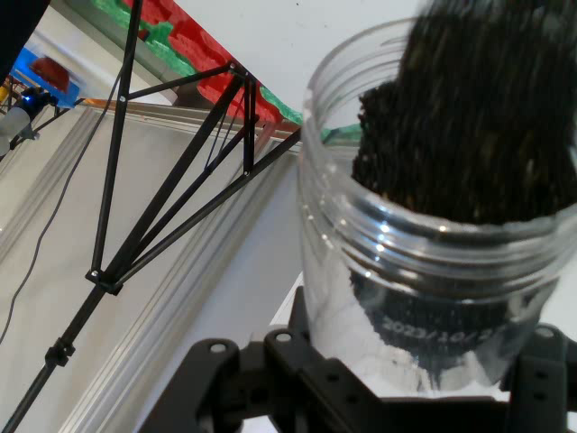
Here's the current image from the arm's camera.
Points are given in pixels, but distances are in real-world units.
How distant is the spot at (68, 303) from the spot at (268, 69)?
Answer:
Approximately 107 cm
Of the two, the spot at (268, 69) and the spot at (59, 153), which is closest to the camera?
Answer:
The spot at (268, 69)
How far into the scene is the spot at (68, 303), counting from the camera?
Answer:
Approximately 154 cm
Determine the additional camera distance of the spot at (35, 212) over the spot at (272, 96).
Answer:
Approximately 111 cm
